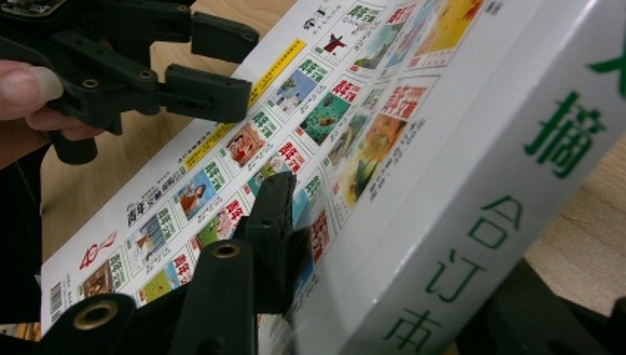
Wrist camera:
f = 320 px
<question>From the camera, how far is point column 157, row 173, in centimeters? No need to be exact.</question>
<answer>22</answer>
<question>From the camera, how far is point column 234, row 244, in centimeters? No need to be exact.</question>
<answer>7</answer>
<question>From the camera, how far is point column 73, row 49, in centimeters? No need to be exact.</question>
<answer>14</answer>
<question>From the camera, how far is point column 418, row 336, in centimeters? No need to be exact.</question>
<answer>6</answer>
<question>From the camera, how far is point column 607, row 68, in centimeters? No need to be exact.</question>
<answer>4</answer>
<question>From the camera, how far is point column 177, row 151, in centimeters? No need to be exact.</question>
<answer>21</answer>
